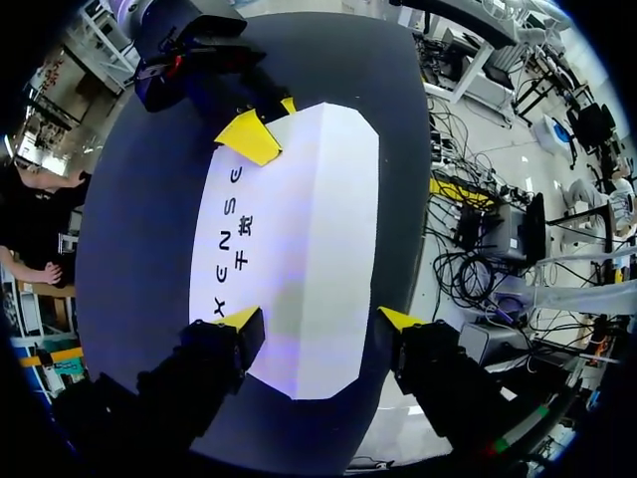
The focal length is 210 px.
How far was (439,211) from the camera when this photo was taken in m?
0.877

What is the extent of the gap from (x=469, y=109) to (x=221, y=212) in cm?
174.7

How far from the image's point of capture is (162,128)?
0.826 feet

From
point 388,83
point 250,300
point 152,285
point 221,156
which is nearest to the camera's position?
point 250,300

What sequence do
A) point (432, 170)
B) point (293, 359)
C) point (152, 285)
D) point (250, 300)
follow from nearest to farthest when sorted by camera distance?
1. point (293, 359)
2. point (250, 300)
3. point (152, 285)
4. point (432, 170)

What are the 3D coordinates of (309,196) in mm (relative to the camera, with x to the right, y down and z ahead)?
(-6, -20, 112)

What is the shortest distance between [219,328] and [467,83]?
161.8 cm

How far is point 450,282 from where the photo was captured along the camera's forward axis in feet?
2.650

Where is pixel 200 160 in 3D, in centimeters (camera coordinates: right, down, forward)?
(-15.8, -9.7, 23.4)

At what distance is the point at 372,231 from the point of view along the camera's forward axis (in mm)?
126

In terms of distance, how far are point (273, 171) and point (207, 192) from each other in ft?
0.309

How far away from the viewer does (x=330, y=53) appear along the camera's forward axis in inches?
10.02

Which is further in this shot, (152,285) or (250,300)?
(152,285)

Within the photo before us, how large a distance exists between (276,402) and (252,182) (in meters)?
0.244

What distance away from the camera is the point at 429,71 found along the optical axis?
1.050m

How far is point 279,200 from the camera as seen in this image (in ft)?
0.404

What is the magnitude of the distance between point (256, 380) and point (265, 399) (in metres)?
0.030

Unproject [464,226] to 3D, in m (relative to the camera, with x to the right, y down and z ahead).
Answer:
(0.688, -0.035, 0.835)

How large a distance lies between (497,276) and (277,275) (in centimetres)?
113.7

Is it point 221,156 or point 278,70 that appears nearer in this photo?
point 221,156

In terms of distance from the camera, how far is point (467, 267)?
2.623 ft

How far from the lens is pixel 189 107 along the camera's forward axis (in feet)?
0.831
